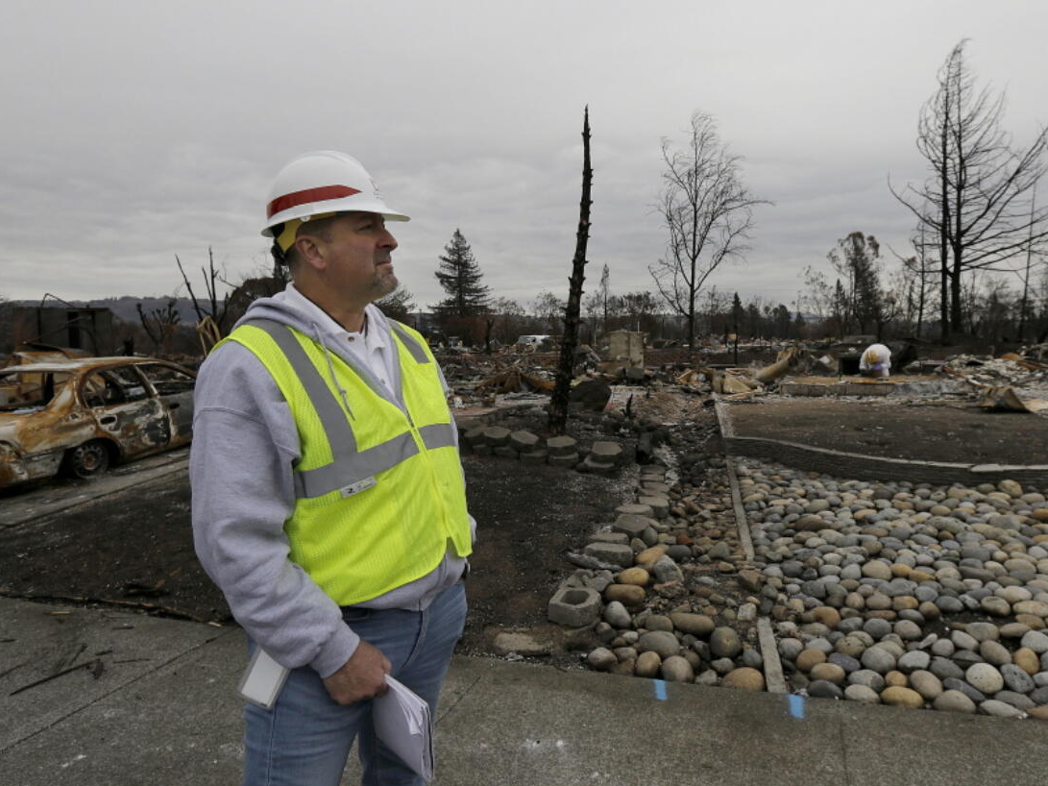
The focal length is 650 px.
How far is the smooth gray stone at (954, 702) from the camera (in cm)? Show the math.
Edge pixels: (932, 703), (976, 707)
Physical size ~ 19.4 cm
Size in pixels = sqrt((976 - 932)**2 + (707 - 703)**2) = 44 px
Depth = focal length * physical size / size in pixels = 650 * 19.4 / 44 = 286.6 cm
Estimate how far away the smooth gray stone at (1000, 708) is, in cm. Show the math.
Edge pixels: (979, 705), (1026, 713)
Physical size ~ 20.5 cm
Size in pixels = sqrt((1026 - 979)**2 + (713 - 705)**2) = 48 px
Depth = focal length * physical size / size in pixels = 650 * 20.5 / 48 = 277.6 cm
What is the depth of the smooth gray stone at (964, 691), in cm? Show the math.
Edge pixels: (937, 697), (985, 697)
Physical size ~ 22.1 cm
Size in pixels = 985 - 937 = 48 px
Depth = focal length * physical size / size in pixels = 650 * 22.1 / 48 = 299.3 cm
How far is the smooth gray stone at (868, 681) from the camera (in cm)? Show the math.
Edge pixels: (848, 676), (884, 685)
Physical size ~ 17.9 cm
Size in pixels = sqrt((884 - 848)**2 + (685 - 676)**2) = 37 px
Depth = focal length * physical size / size in pixels = 650 * 17.9 / 37 = 314.5 cm
